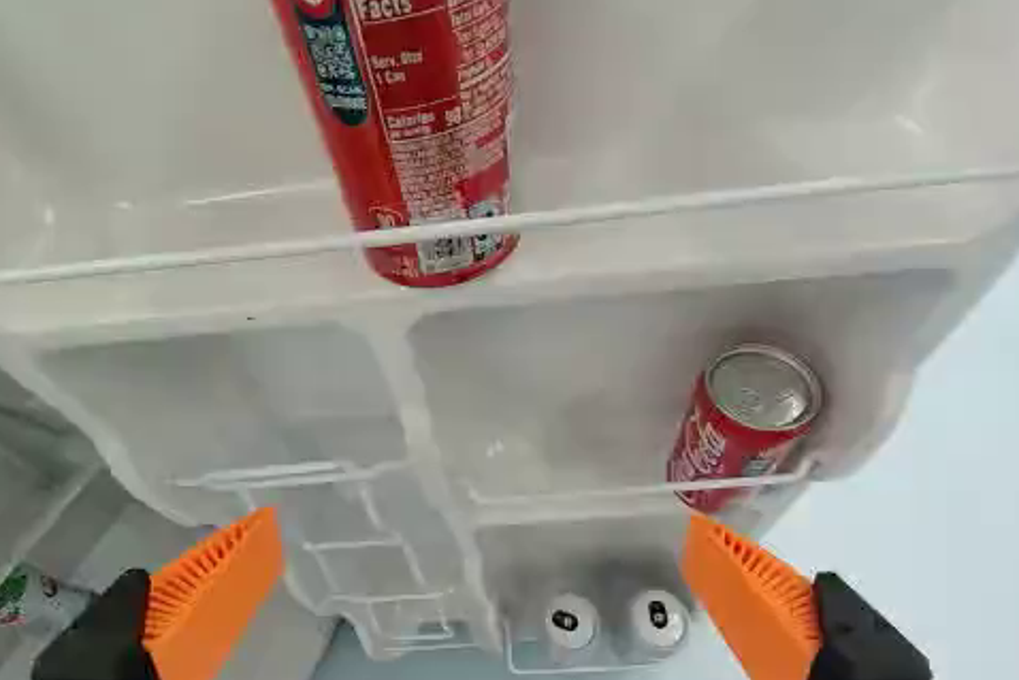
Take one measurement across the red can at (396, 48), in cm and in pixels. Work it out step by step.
True size ≈ 5.2 cm
Endpoints: (291, 54), (508, 43)
Size in the image = √((508 − 291)² + (54 − 43)²) = 217 px
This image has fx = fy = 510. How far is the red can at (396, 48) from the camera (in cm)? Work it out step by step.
Distance = focal length × true size ÷ size in the image = 510 × 5.2 ÷ 217 = 12.2 cm
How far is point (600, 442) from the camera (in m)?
0.340
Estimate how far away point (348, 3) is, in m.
0.104
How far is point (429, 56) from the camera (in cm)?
11.3
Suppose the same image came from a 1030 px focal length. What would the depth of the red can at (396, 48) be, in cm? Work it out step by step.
Distance = focal length × true size ÷ size in the image = 1030 × 5.2 ÷ 217 = 24.7 cm
